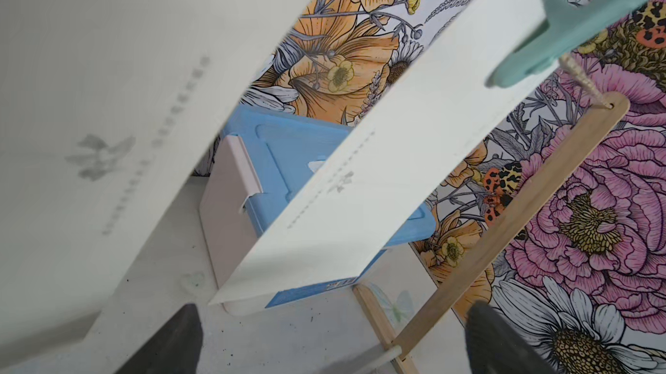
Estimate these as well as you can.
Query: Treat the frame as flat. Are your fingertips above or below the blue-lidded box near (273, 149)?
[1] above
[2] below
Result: 2
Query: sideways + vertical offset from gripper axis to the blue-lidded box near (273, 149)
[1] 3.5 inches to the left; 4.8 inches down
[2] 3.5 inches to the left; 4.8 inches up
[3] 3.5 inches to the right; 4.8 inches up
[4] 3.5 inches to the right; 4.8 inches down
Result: 1
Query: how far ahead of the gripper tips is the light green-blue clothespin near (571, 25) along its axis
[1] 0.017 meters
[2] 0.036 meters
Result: 2
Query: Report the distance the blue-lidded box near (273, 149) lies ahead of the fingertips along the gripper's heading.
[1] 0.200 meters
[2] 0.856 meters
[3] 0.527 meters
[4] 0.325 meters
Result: 4
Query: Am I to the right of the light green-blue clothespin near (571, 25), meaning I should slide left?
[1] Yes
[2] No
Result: 2
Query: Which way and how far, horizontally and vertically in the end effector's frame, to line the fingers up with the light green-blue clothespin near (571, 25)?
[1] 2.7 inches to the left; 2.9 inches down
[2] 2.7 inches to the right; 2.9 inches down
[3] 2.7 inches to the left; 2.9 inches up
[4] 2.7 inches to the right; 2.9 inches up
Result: 4
